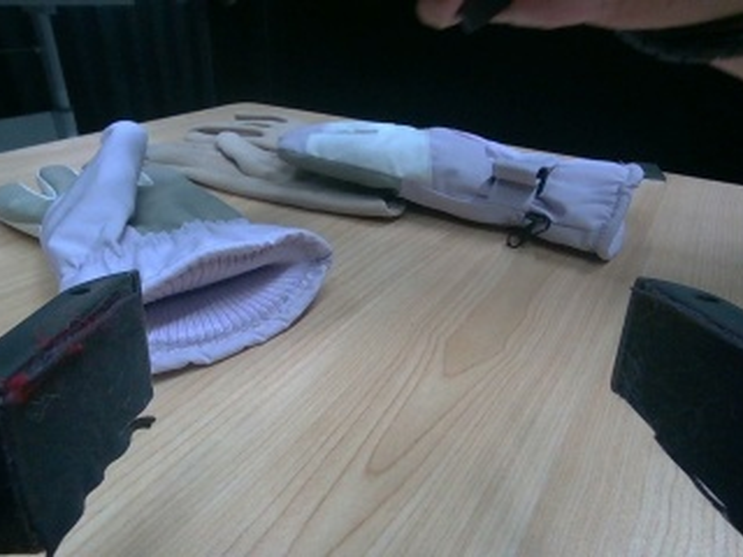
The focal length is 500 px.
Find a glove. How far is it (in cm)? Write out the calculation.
Location: (553, 196)
Endpoints: (278, 147), (625, 215)
Apparent span = sqrt((625 - 278)**2 + (215 - 147)**2) = 354 px
Real span ~ 22.6 cm
Depth = focal length * real span / apparent span = 500 * 22.6 / 354 = 31.9 cm
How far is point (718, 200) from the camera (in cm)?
38.3
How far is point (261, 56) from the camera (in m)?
0.84
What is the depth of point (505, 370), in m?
0.21
